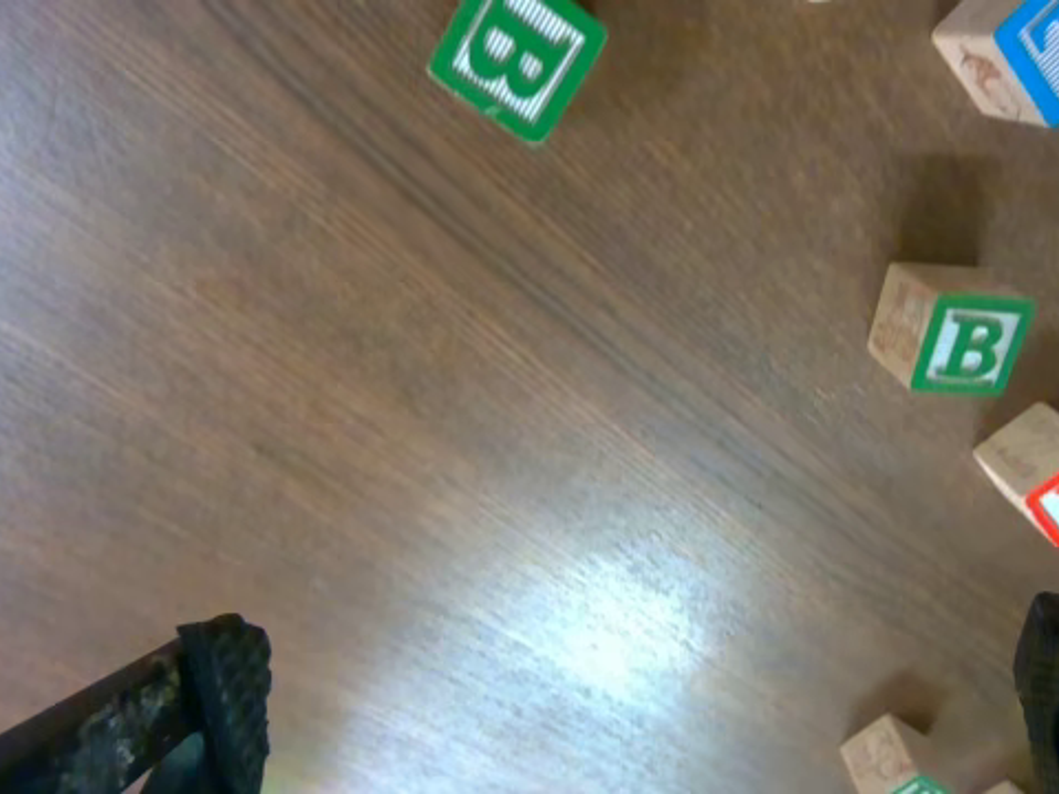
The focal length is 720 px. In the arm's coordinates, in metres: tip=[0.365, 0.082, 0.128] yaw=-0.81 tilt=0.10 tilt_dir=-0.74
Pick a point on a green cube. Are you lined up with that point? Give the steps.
Green cube: at (519, 51)
Spot straight below the gripper: (575, 314)
Offset right in the image ≈ -0.012 m
Offset up in the image ≈ 0.072 m
Image right, in the arm's axes = (cos(yaw), sin(yaw)) = (cos(-0.81), sin(-0.81)) = (0.689, -0.724)
Image up, in the arm's axes = (-sin(yaw), cos(yaw)) = (0.724, 0.689)
Move = offset right × image right + offset up × image up = -0.012 × (0.689, -0.724) + 0.072 × (0.724, 0.689) = (0.044, 0.058) m
Goal = tip + move = (0.365, 0.082) + (0.044, 0.058) = (0.409, 0.140) m
Distance to move = √(0.044² + 0.058²) = 0.073 m
Lined up (within 0.02 m)? 0.073 ≥ 0.02, so no
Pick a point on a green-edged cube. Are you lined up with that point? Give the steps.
Green-edged cube: at (951, 327)
Spot straight below the gripper: (575, 314)
Offset right in the image ≈ 0.104 m
Offset up in the image ≈ 0.005 m
Image right, in the arm's axes = (cos(yaw), sin(yaw)) = (cos(-0.81), sin(-0.81)) = (0.689, -0.724)
Image up, in the arm's axes = (-sin(yaw), cos(yaw)) = (0.724, 0.689)
Move = offset right × image right + offset up × image up = 0.104 × (0.689, -0.724) + 0.005 × (0.724, 0.689) = (0.075, -0.072) m
Goal = tip + move = (0.365, 0.082) + (0.075, -0.072) = (0.440, 0.010) m
Distance to move = √(0.075² + (-0.072)²) = 0.104 m
Lined up (within 0.02 m)? 0.104 ≥ 0.02, so no
